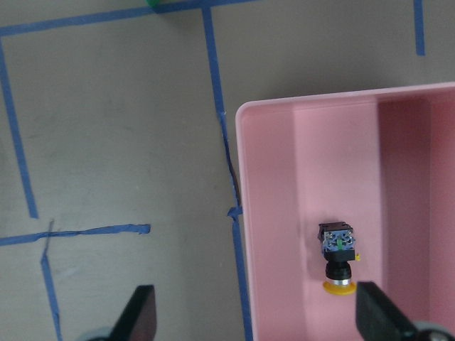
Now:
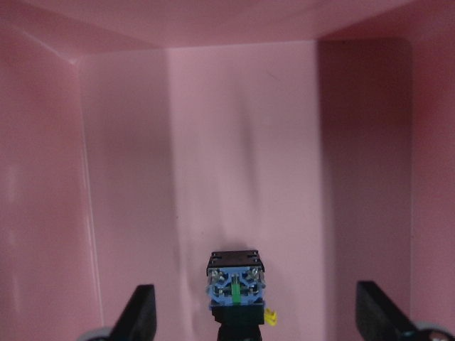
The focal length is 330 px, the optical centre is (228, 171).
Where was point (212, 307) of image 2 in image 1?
[326, 253]
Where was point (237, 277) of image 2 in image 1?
[340, 236]
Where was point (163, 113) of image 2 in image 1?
[291, 147]
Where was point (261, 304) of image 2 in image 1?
[353, 249]
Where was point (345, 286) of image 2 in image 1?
[394, 240]
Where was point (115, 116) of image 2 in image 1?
[264, 150]
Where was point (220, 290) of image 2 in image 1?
[330, 243]
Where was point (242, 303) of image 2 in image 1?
[343, 249]
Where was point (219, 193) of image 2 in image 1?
[322, 190]
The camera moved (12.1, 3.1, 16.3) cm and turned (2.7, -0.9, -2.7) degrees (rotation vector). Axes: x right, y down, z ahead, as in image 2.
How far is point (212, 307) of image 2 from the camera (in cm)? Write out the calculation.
In image 1: (326, 253)
Lens distortion: small
Without the rotation = (326, 253) rotated by (-2.7, 0.9, 2.7) degrees = (329, 275)
Shift in x = 329 − 212 = 117 px
Pixels from centre = 329 − 228 = 101 px
Depth = (focal length × move right − pixels from centre × move ahead) ÷ shift = (330 × 12.1 − 101 × 16.3) ÷ 117 = (3993 − 1646.3) ÷ 117 = 2346.7 ÷ 117 = 20.1 cm
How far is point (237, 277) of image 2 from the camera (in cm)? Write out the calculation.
In image 1: (340, 236)
Lens distortion: small
Without the rotation = (340, 236) rotated by (-2.7, 0.9, 2.7) degrees = (343, 258)
Shift in x = 343 − 237 = 106 px
Pixels from centre = 343 − 228 = 115 px
Depth = (focal length × move right − pixels from centre × move ahead) ÷ shift = (330 × 12.1 − 115 × 16.3) ÷ 106 = (3993 − 1874.5) ÷ 106 = 2118.5 ÷ 106 = 20.0 cm
